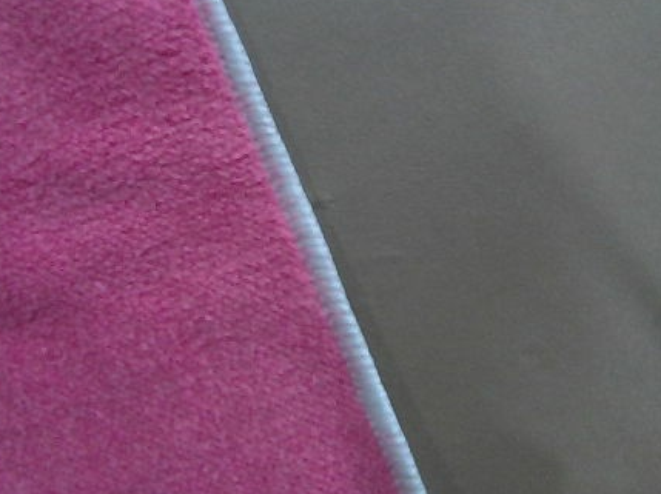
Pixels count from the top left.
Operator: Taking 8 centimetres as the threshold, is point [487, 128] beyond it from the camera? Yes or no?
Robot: yes
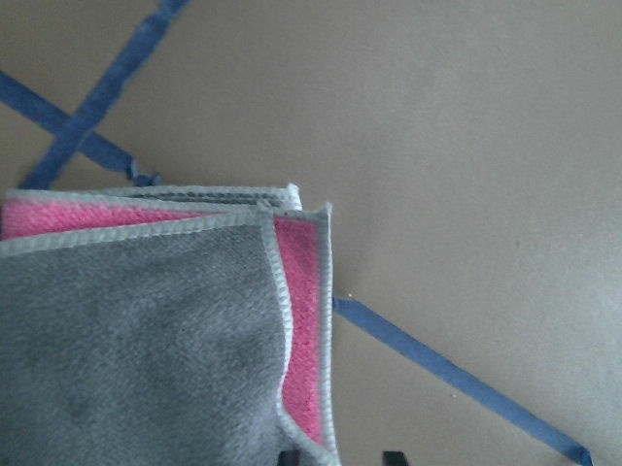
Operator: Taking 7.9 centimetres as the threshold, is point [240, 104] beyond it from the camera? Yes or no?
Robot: yes
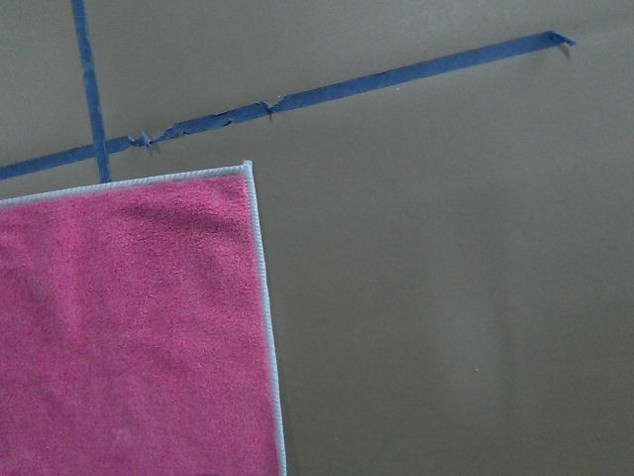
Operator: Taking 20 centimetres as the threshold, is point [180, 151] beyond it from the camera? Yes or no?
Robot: yes
